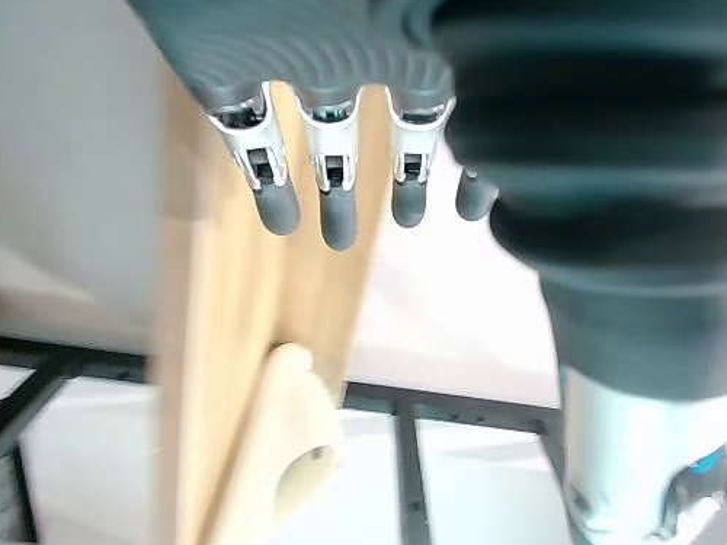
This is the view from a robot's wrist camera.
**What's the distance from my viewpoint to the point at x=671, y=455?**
The depth is 2.6 in.

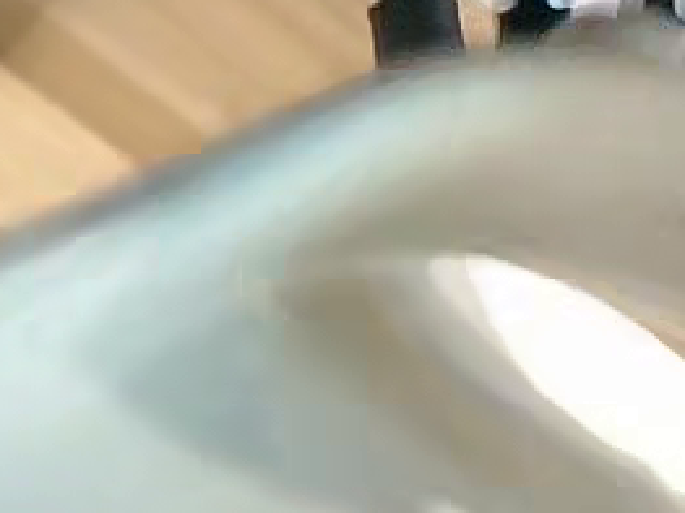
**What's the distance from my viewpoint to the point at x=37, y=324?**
The depth is 4.1 in.

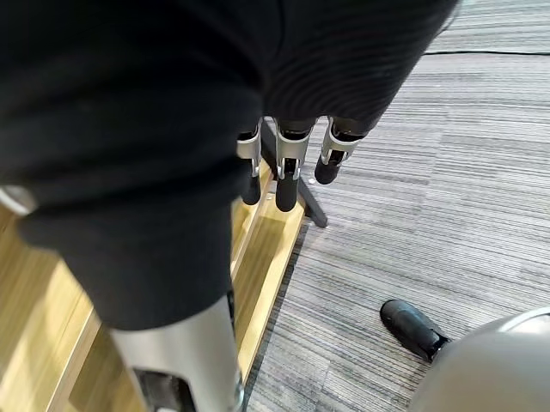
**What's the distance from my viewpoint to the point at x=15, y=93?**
The depth is 1.3 in.

